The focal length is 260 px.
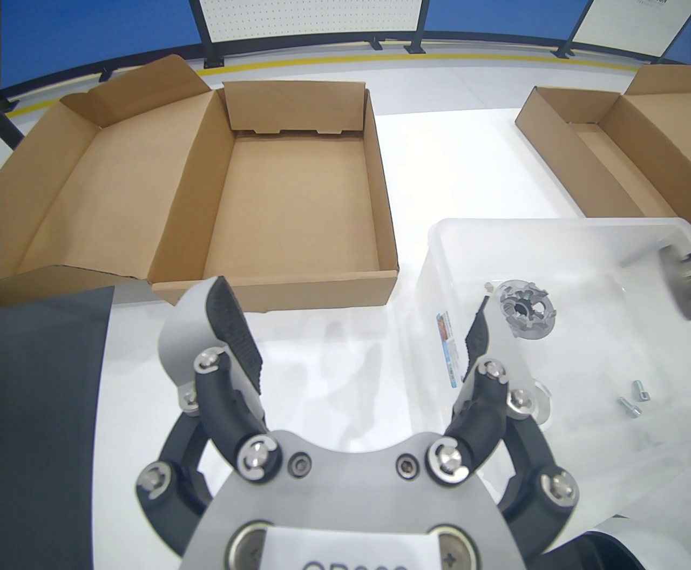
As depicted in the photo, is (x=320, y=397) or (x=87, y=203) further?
(x=87, y=203)

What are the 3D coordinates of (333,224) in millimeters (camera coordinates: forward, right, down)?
(333, -6, -80)

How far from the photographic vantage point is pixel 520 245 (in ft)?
0.823

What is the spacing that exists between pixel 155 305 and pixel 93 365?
3.36 inches

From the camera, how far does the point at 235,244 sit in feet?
1.045

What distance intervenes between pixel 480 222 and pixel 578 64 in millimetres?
2649

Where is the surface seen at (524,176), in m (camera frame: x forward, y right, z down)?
(0.384, 0.286, -0.169)

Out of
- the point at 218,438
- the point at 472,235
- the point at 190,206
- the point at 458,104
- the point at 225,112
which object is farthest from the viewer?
the point at 458,104

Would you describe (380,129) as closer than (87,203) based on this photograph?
No

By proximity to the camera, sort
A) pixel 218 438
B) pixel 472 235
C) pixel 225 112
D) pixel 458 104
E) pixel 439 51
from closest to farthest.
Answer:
pixel 218 438 < pixel 472 235 < pixel 225 112 < pixel 458 104 < pixel 439 51

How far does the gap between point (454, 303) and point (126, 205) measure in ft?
1.128

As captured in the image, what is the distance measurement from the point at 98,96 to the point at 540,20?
2.520 meters

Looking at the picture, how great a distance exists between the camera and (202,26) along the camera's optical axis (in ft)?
4.041

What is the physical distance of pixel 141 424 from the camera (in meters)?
0.233

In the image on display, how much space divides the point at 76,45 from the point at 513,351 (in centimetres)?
215.8

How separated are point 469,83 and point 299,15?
3.267 feet

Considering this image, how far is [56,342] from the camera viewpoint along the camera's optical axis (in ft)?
0.875

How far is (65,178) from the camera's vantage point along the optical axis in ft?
1.048

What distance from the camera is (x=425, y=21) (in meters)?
1.417

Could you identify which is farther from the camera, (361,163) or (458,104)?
(458,104)

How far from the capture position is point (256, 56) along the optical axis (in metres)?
1.457

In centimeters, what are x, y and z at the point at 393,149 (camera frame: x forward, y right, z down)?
(40.4, 8.8, -21.7)

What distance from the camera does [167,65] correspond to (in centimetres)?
31.8
